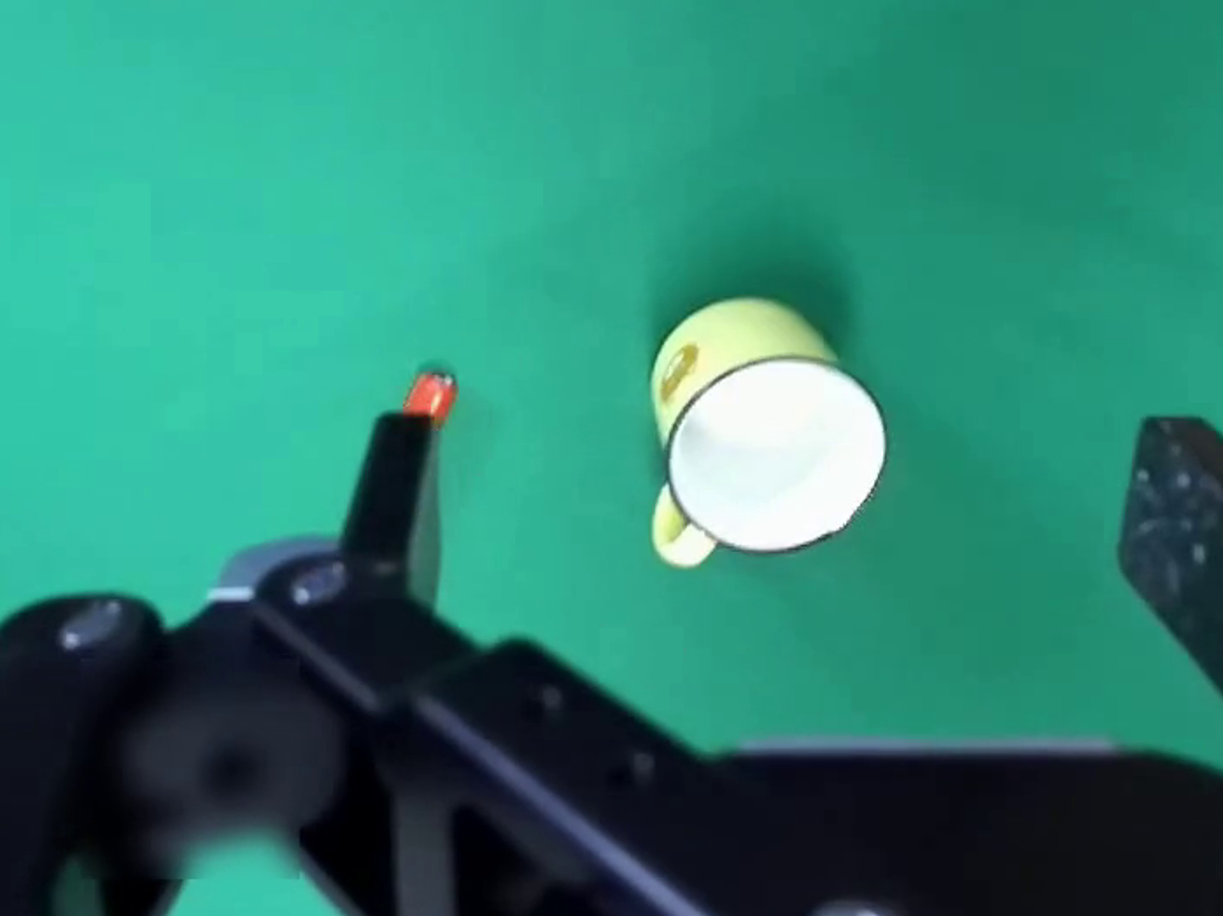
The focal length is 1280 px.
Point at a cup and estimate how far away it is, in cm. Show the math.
Position in the image: (773, 424)
Opposite edges: (660, 433), (884, 430)
Apparent size = √((884 − 660)² + (433 − 430)²) = 224 px
Real size ≈ 9.4 cm
Distance from the camera = focal length × real size / apparent size = 1280 × 9.4 / 224 = 53.7 cm
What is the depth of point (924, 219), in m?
0.60
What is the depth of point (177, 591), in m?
0.66
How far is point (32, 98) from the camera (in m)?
0.56
